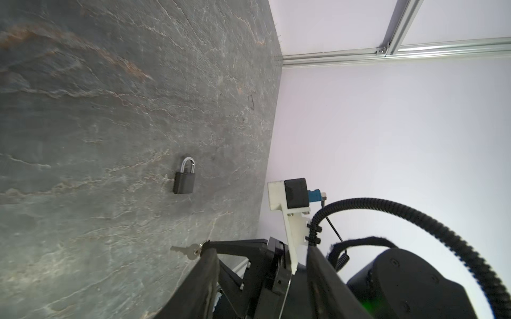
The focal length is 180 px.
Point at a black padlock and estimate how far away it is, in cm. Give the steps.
Pixel: (185, 178)
Edge pixels: (175, 174), (194, 177)
Span in pixels = √((194 - 175)² + (177 - 174)²) = 19 px
True span ≈ 2.9 cm
Depth = focal length × true span / span in pixels = 180 × 2.9 / 19 = 27.5 cm
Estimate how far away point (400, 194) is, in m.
0.588
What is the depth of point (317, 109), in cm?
71.2
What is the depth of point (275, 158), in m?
0.719
